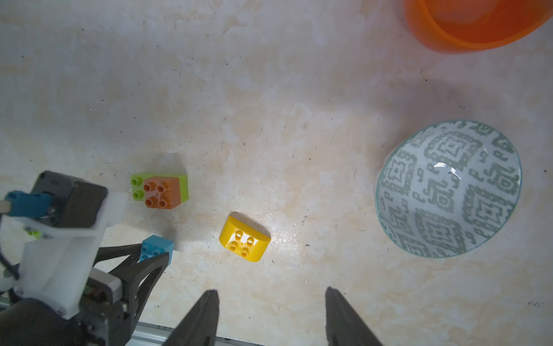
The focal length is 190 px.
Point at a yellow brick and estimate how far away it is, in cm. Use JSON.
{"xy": [244, 238], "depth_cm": 24.0}
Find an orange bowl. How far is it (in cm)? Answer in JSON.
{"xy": [478, 23], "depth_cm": 17.8}
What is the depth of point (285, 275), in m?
0.27
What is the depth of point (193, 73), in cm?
22.2
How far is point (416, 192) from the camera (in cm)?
20.9
